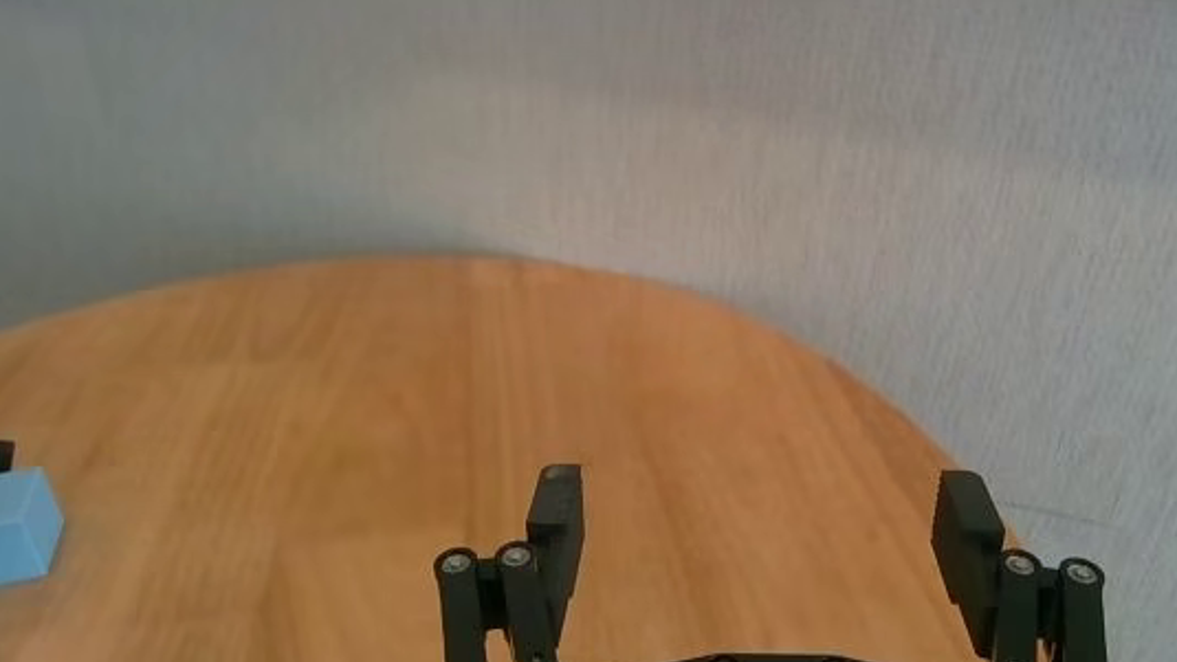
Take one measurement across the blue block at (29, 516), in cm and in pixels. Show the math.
True size: about 4.1 cm
Opposite edges: (29, 469), (29, 577)
Size in pixels = 577 - 469 = 108 px
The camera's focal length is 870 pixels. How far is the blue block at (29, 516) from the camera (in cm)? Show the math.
Distance from the camera = focal length * true size / size in pixels = 870 * 4.1 / 108 = 33.0 cm
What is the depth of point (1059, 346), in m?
0.50
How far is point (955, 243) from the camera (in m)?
0.49
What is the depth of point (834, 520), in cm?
38.1
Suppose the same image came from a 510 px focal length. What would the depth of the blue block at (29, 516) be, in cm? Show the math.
Distance from the camera = focal length * true size / size in pixels = 510 * 4.1 / 108 = 19.4 cm
